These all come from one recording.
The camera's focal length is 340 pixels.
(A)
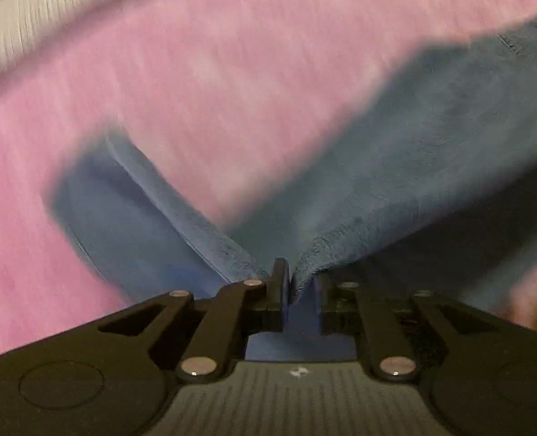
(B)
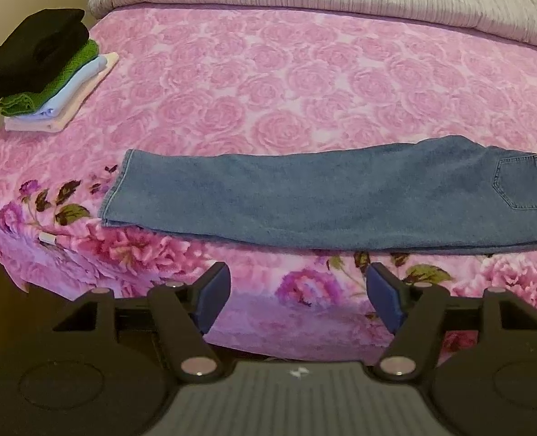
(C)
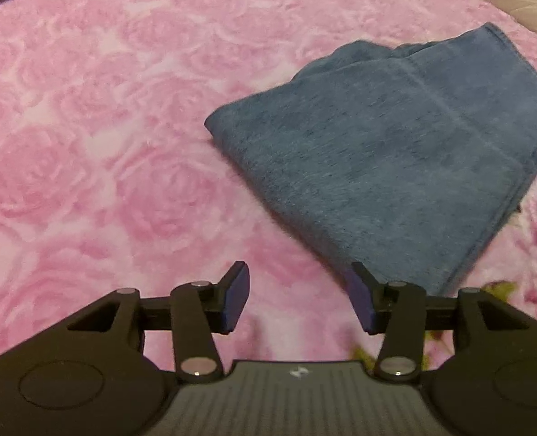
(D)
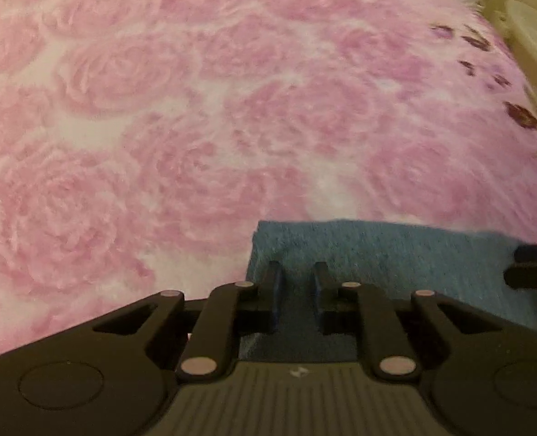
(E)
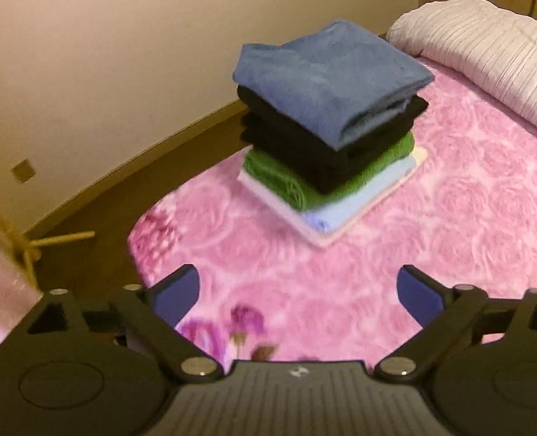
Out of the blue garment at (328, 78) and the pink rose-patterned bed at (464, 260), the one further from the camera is the pink rose-patterned bed.
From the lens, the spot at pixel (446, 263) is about 53.2 cm away.
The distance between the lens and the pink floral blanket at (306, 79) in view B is 75.5 cm.
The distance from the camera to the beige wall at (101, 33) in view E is 101.5 cm.
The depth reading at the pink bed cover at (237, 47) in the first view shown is 44.0 cm.
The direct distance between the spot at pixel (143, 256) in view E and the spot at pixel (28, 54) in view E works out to 94.3 cm.
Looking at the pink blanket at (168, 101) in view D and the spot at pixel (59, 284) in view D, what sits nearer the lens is the spot at pixel (59, 284) in view D.
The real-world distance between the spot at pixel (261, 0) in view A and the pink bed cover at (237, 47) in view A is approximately 13.5 cm.
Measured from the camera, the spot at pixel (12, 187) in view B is 58.9 cm away.
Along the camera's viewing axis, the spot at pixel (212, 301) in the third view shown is 10.5 cm out.
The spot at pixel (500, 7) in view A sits 38.2 cm from the camera.
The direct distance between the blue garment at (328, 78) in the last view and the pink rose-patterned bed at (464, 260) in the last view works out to 39.3 cm.
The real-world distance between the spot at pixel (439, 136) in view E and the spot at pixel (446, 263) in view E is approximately 33.4 cm.
